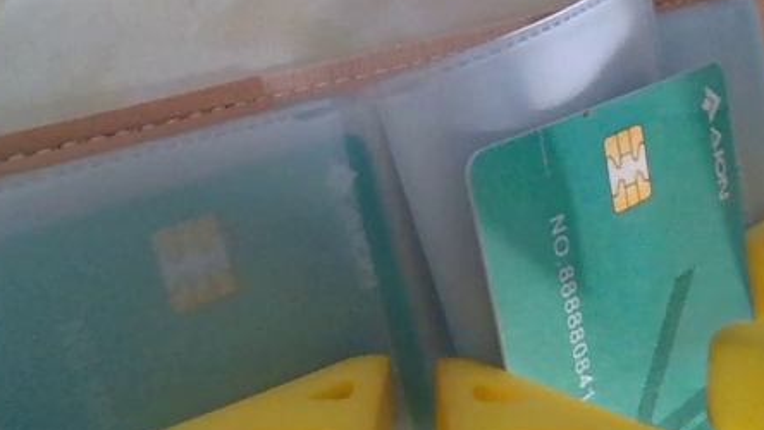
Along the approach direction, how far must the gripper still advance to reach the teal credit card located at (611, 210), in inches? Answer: ~0.5 inches
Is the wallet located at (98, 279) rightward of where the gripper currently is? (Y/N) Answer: N
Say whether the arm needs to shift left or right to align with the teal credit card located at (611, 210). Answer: right
